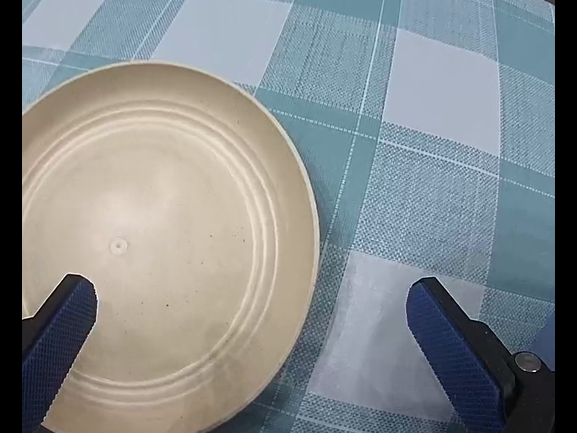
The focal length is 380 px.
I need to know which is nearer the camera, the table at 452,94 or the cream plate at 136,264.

the cream plate

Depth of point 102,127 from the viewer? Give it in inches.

7.9 inches

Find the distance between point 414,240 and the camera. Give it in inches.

7.5 inches

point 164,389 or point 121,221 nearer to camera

point 164,389

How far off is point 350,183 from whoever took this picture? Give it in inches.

7.9 inches

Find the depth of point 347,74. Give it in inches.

8.7 inches

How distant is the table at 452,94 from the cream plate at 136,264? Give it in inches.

8.2 inches

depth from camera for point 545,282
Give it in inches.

7.2 inches

